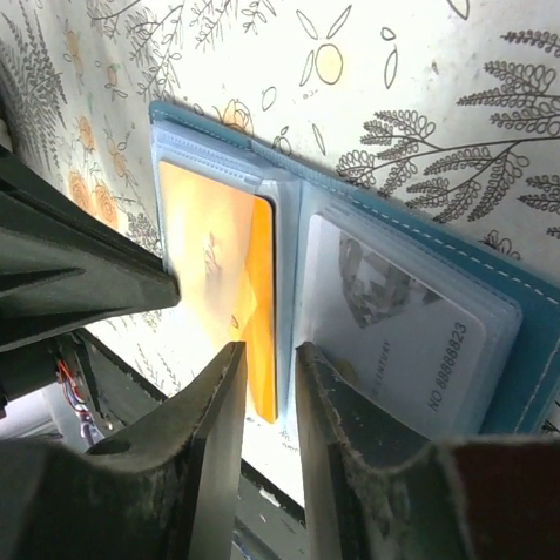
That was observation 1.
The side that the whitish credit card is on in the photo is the right.
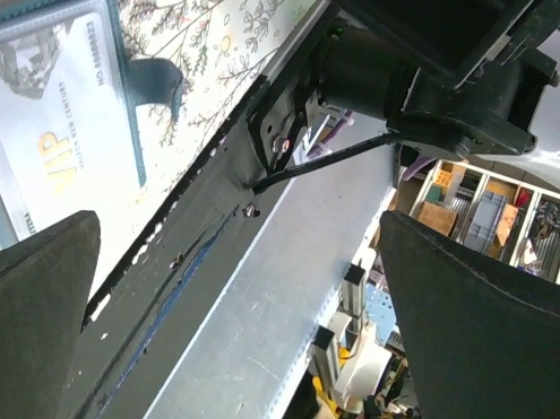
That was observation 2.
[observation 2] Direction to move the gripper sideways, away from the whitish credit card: right.
